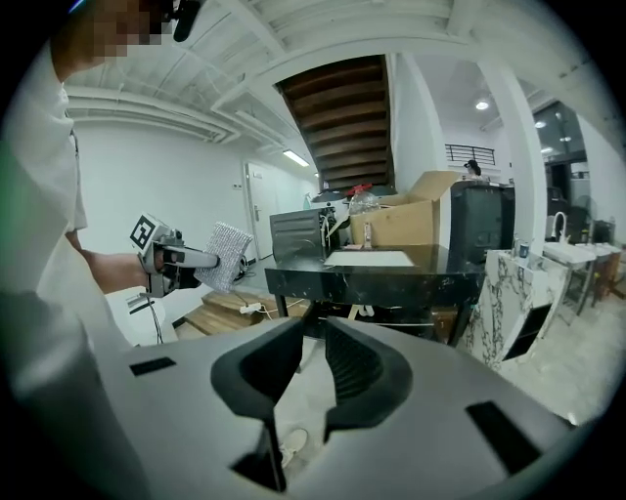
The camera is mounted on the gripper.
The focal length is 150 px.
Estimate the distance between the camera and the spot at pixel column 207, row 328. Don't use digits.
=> Four feet
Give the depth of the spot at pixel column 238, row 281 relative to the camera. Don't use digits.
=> Seven feet
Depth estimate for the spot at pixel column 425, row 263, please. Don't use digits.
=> Two feet
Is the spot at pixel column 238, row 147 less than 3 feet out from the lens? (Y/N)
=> N
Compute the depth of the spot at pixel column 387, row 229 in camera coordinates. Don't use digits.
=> Three feet
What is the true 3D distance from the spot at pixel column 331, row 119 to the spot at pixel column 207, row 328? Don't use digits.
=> Ten feet
